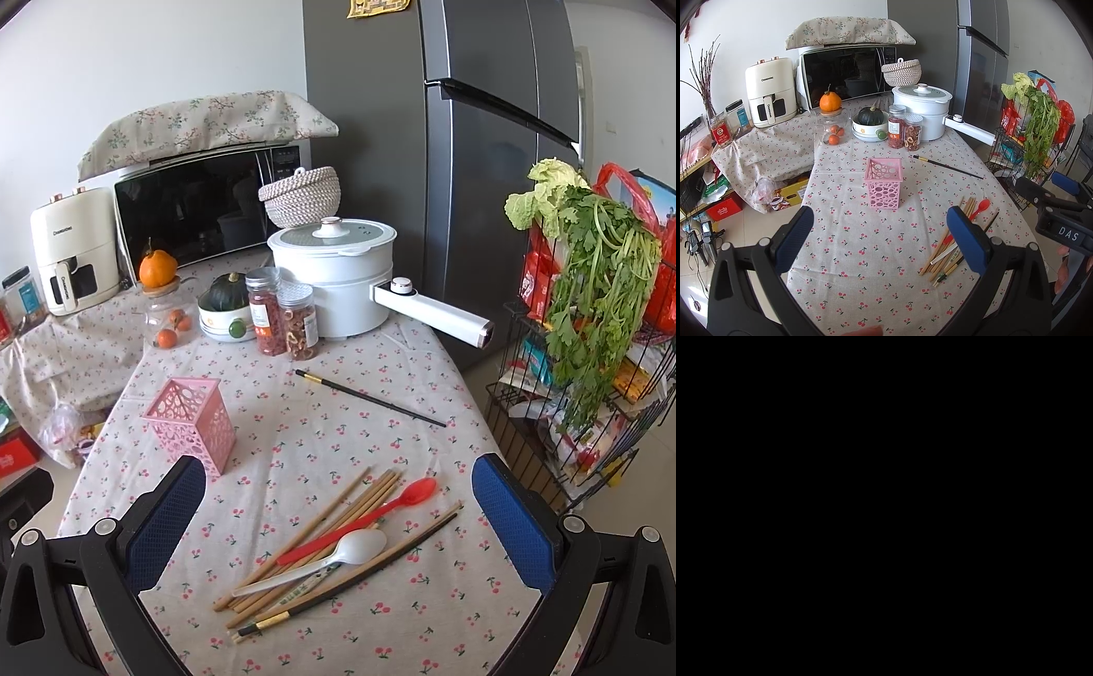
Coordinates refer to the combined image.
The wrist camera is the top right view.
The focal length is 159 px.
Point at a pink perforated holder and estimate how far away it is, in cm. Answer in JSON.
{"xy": [884, 183], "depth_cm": 31.8}
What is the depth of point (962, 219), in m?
0.085
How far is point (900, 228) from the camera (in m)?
0.329
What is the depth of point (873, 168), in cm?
37.7
